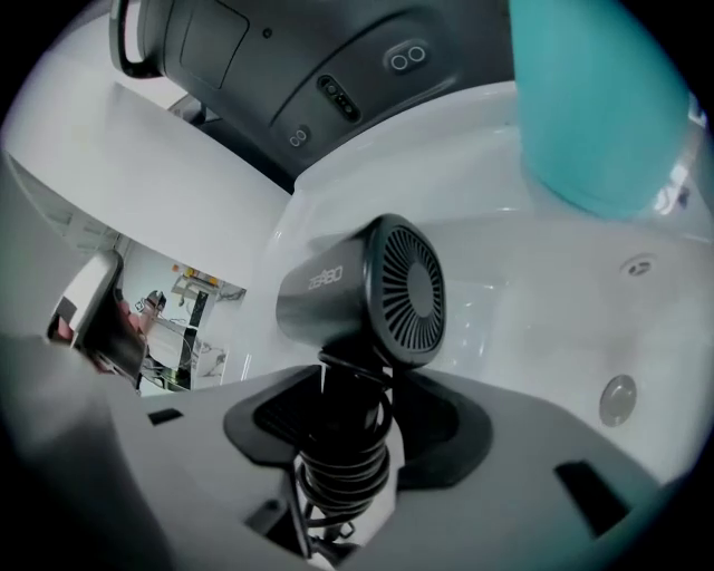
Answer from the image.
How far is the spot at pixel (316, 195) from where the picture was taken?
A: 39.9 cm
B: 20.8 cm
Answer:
B
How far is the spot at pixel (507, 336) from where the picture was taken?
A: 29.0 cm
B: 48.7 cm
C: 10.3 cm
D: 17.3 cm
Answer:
C
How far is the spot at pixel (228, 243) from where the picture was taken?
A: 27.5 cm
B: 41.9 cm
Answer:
A
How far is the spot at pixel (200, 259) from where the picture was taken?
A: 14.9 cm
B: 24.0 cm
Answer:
B
